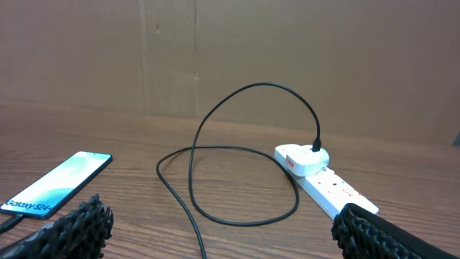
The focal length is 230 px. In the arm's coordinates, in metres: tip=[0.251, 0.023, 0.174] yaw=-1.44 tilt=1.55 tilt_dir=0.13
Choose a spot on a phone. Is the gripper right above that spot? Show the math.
Phone: pixel (37, 202)
Where the gripper would land: below the image
Gap right in the image ≈ -0.267 m
Gap up in the image ≈ 0.180 m
Image right, in the arm's axes = (cos(yaw), sin(yaw)) = (cos(-1.44), sin(-1.44)) = (0.130, -0.991)
Image up, in the arm's axes = (-sin(yaw), cos(yaw)) = (0.991, 0.130)
Move = gap right · image right + gap up · image up = -0.267 · (0.130, -0.991) + 0.180 · (0.991, 0.130) = (0.144, 0.288) m
Goal = tip + move = (0.251, 0.023) + (0.144, 0.288) = (0.395, 0.311) m
Distance to move = √(0.144² + 0.288²) = 0.322 m
Lined up (within 0.02 m)? 0.322 ≥ 0.02, so no
